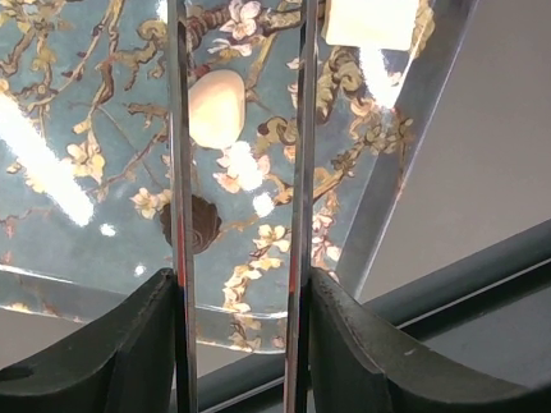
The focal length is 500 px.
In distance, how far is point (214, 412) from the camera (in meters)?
0.316

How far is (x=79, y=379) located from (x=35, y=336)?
23.6 centimetres

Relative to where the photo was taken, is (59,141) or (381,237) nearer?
(59,141)

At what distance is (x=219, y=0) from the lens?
0.209m

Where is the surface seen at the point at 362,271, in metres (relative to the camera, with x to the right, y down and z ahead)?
(0.044, 0.033, 0.258)

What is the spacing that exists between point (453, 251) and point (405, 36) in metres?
0.122

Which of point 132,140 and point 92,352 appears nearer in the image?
point 92,352

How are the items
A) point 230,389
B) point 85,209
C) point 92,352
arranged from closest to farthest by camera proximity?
point 92,352 < point 85,209 < point 230,389

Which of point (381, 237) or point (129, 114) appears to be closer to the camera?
point (129, 114)

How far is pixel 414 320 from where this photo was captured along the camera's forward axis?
306mm

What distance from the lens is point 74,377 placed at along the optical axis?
68 mm

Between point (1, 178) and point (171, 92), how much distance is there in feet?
0.303

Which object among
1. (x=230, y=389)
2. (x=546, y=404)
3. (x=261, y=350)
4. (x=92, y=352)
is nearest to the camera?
(x=546, y=404)

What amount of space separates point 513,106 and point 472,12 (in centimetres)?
5.2

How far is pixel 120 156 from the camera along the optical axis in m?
0.230

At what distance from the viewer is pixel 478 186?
0.865ft

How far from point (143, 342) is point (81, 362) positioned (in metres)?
0.020

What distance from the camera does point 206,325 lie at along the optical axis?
0.870 ft

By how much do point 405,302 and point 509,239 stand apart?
2.60 inches

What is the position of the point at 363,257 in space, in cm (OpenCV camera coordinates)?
(4.4, 2.6, 25.7)

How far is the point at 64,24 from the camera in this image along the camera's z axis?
20.5 centimetres

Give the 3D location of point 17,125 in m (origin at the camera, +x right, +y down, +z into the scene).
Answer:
(-0.117, -0.037, 0.218)

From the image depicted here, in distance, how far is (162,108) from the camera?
0.224 meters
